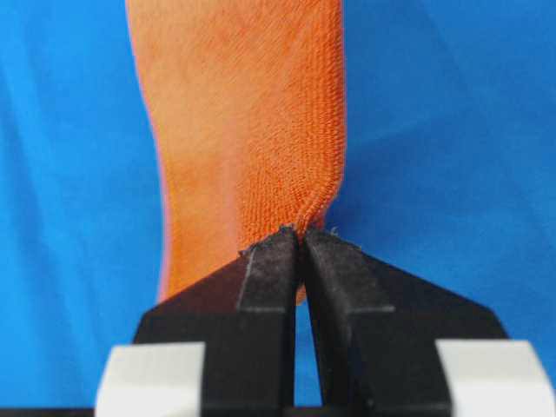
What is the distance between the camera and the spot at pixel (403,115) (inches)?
Roughly 13.2 in.

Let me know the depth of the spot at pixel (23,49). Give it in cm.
I'd say 37.5 cm.

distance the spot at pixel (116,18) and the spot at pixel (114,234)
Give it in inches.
Roughly 5.9 in in a straight line.

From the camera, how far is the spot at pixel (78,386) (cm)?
That's 30.4 cm.

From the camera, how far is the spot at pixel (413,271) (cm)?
The spot at pixel (413,271) sits about 30.9 cm away.

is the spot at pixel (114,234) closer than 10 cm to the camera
no

